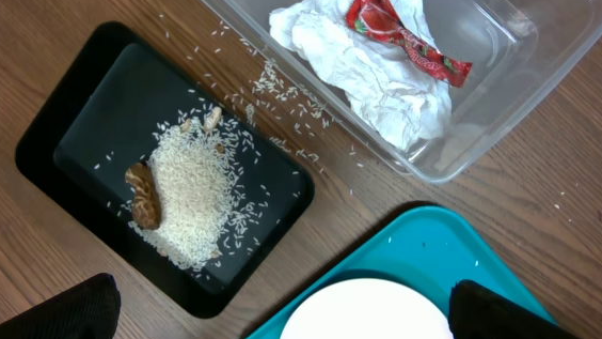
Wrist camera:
Question: Depth of the brown scrap at pixel (144, 193) from the viewer?
A. 25.0 inches
B. 13.9 inches
C. 7.7 inches
Answer: B

Question: Depth of the black tray at pixel (73, 128) from the viewer?
A. 31.3 inches
B. 6.8 inches
C. 14.6 inches
D. 3.2 inches
Answer: C

Question: Depth of the tissue at pixel (370, 75) from the viewer?
A. 54.7 inches
B. 12.2 inches
C. 25.8 inches
Answer: B

Question: Depth of the spot at (273, 65) from the viewer?
A. 14.2 inches
B. 20.1 inches
Answer: A

Question: Depth of the spot at (239, 15) from the viewer?
A. 25.1 inches
B. 14.0 inches
C. 44.8 inches
D. 7.8 inches
Answer: B

Question: Depth of the spot at (342, 226) from the viewer?
A. 24.8 inches
B. 14.4 inches
Answer: B

Question: Depth to the spot at (488, 121), please.
A. 11.1 inches
B. 19.8 inches
C. 35.5 inches
Answer: A

